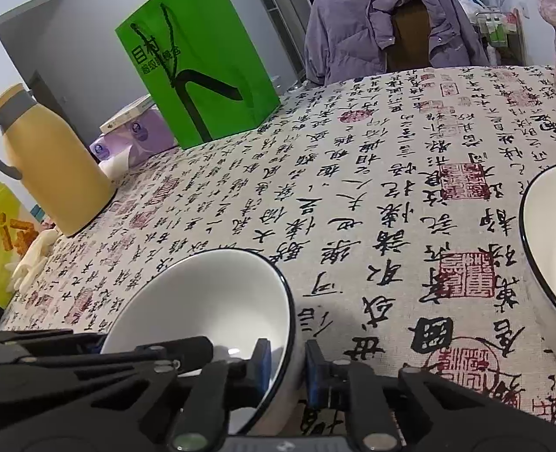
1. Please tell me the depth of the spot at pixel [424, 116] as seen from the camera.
32.7 centimetres.
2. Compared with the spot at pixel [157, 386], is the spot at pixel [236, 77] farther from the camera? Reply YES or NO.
YES
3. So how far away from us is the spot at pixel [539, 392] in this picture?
Approximately 9.8 centimetres.
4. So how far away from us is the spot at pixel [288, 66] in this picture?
Close to 329.5 centimetres.
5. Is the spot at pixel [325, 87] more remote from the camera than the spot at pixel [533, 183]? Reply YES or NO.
YES
